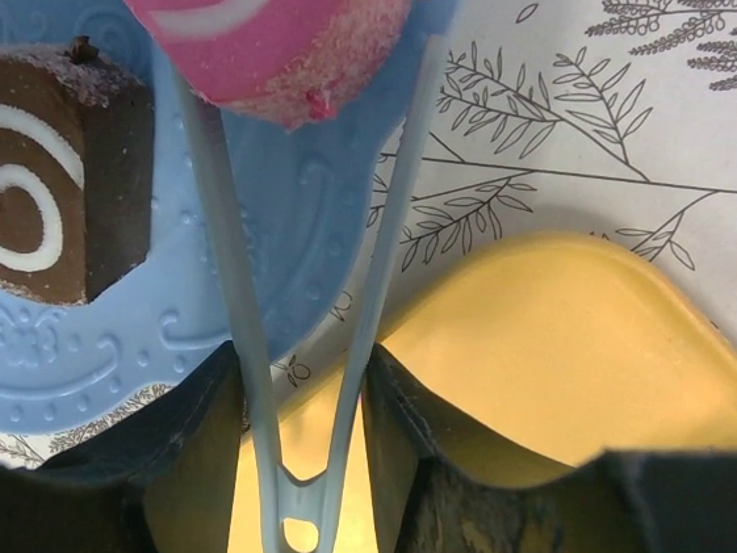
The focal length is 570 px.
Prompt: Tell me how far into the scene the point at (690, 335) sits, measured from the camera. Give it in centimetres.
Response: about 15.1 cm

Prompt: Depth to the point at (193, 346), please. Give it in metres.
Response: about 0.155 m

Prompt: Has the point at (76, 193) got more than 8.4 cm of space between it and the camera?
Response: yes

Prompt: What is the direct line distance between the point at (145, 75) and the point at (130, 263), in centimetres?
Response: about 4.9 cm

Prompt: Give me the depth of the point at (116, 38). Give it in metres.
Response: about 0.136 m

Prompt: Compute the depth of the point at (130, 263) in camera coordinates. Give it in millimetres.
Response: about 146 mm

